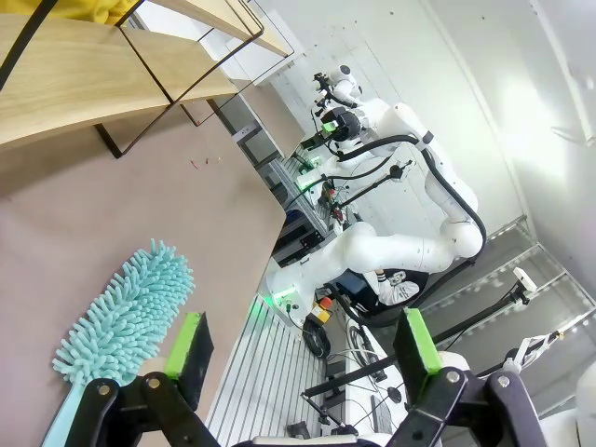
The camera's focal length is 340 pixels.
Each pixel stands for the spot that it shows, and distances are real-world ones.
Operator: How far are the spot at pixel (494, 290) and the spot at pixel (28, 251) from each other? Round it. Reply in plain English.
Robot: The spot at pixel (494, 290) and the spot at pixel (28, 251) are 3.83 m apart.
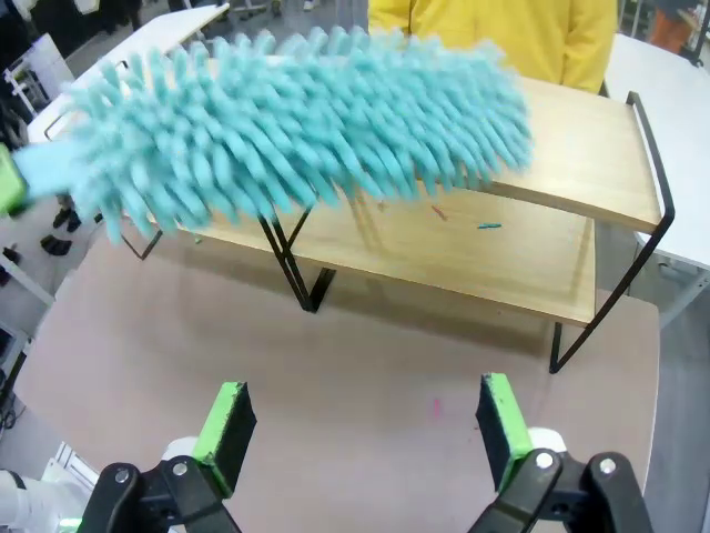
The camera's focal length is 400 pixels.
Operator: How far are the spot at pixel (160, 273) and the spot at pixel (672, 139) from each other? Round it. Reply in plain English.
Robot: The spot at pixel (160, 273) and the spot at pixel (672, 139) are 1.28 m apart.
